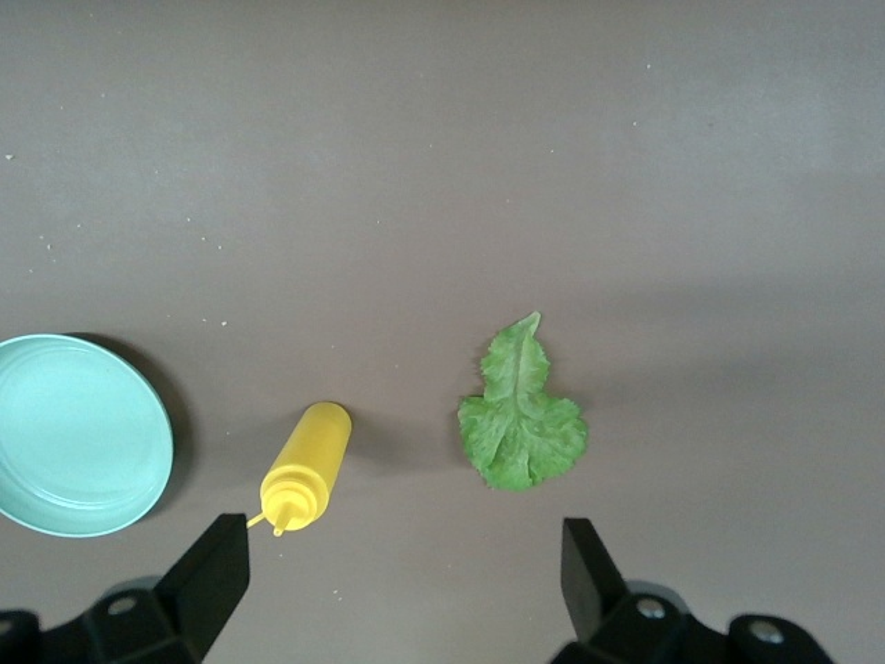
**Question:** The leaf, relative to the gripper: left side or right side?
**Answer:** Right

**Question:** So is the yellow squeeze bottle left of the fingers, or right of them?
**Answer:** Left

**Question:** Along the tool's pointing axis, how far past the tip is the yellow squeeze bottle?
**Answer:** 19.2 centimetres

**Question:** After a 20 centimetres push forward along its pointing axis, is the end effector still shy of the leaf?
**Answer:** Yes

